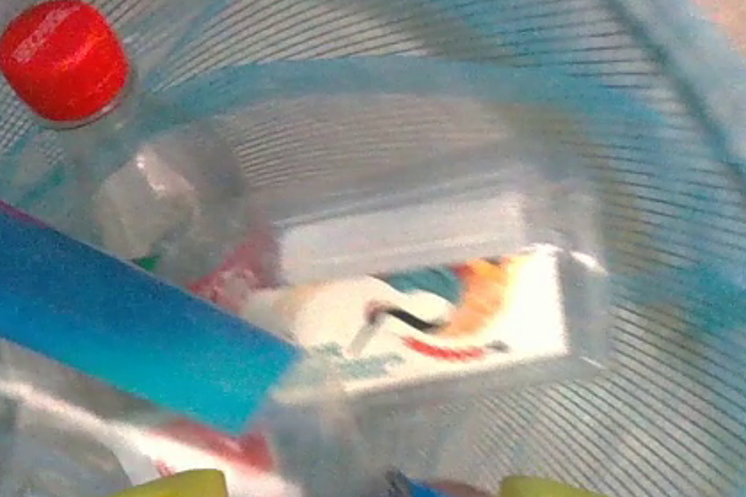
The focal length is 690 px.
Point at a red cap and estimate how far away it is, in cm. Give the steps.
Pixel: (61, 57)
Edge pixels: (30, 10), (97, 110)
Size in the image = √((97 − 30)² + (110 − 10)²) = 120 px
Physical size ≈ 2.9 cm
Distance = focal length × physical size / size in the image = 690 × 2.9 / 120 = 16.7 cm
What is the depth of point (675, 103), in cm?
15.9
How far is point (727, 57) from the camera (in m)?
0.16
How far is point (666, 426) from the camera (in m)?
0.18
